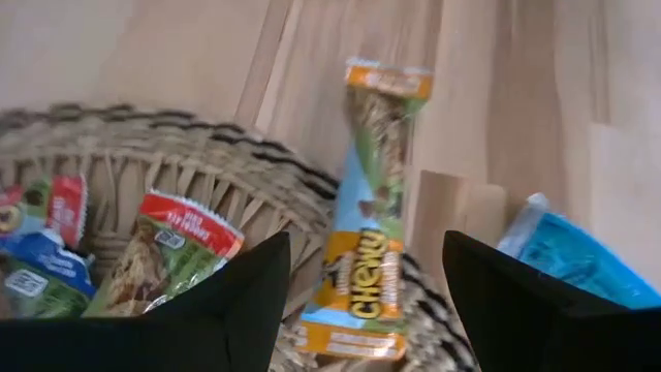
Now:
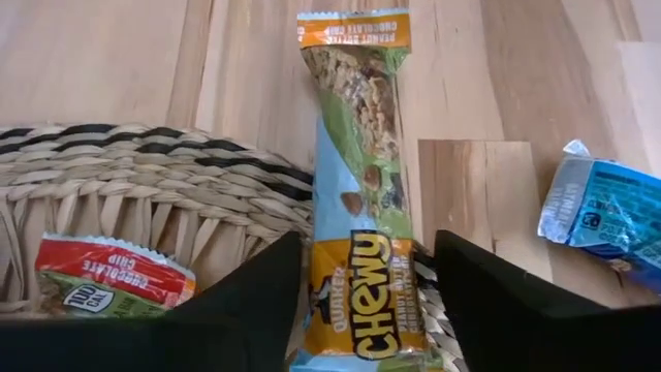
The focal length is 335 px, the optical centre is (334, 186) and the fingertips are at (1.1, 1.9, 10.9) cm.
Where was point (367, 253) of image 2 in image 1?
[370, 245]
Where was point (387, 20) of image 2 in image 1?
[415, 76]
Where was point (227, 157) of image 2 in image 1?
[277, 156]
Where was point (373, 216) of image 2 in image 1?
[378, 221]
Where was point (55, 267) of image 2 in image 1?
[150, 213]
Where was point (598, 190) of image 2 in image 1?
[543, 233]
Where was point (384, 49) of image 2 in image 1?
[408, 99]
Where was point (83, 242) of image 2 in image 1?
[172, 200]
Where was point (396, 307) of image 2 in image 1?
[382, 285]
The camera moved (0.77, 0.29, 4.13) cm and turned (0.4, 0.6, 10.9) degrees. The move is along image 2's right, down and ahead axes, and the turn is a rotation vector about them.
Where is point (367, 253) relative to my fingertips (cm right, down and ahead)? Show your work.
Same point in image 1: (370, 245)
Lens distortion: small
Corrected for the turn = (370, 245) rotated by (-0.4, -0.6, -10.9) degrees = (377, 240)
Shift in y = 240 − 253 = -13 px
Pixels from centre = 240 − 186 = 54 px
Depth = (focal length × move down − pixels from centre × move ahead) ÷ shift = (335 × 0.29 − 54 × 4.13) ÷ (-13) = (97.15 − 223.02) ÷ (-13) = -125.87 ÷ (-13) = 9.7 cm
Right of the camera = (x − centre x) × depth ÷ focal length = (367 − 334) × 9.7 ÷ 335 = 1.0 cm
Down from the camera = (y − centre y) × depth ÷ focal length = (253 − 186) × 9.7 ÷ 335 = 1.9 cm
From the fingertips = (right, down, depth) − fingertips = (1.0, 1.9, 9.7) − (1.1, 1.9, 10.9) = (-0.1, 0.0, -1.2) cm
Is that point where the fingertips would close? yes
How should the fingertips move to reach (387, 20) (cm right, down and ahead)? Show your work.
Same point in image 1: (415, 76)
Lens distortion: small
Corrected for the turn = (415, 76) rotated by (-0.4, -0.6, -10.9) degrees = (389, 66)
Shift in y = 66 − 20 = 46 px
Pixels from centre = 66 − 186 = -120 px
Depth = (focal length × move down − pixels from centre × move ahead) ÷ shift = (335 × 0.29 − (-120) × 4.13) ÷ 46 = (97.15 − (-495.6)) ÷ 46 = 592.75 ÷ 46 = 12.9 cm
Right of the camera = (x − centre x) × depth ÷ focal length = (387 − 334) × 12.9 ÷ 335 = 2.0 cm
Down from the camera = (y − centre y) × depth ÷ focal length = (20 − 186) × 12.9 ÷ 335 = -6.4 cm
From the fingertips = (right, down, depth) − fingertips = (2.0, -6.4, 12.9) − (1.1, 1.9, 10.9) = (0.9, -8.3, 2.0) cm
Is that point where the fingertips would close? no
